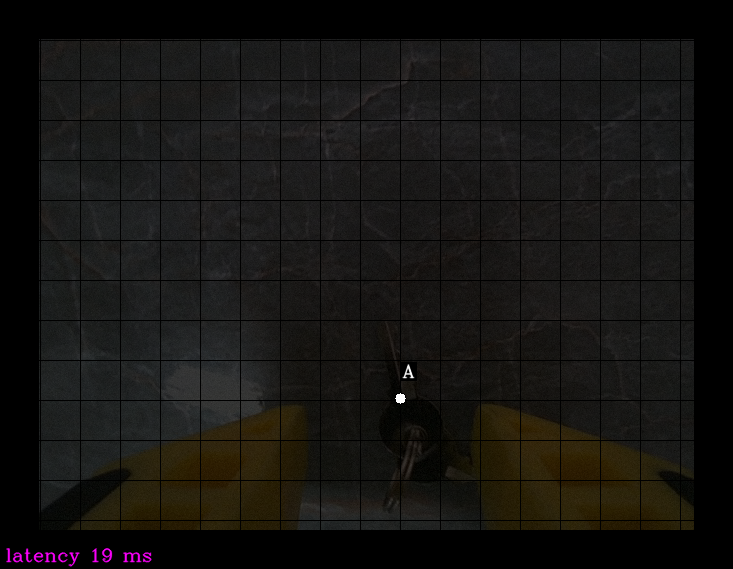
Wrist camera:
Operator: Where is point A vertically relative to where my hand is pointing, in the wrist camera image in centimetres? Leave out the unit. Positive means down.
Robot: -0.6
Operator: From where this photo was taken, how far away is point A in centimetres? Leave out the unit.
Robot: 9.3
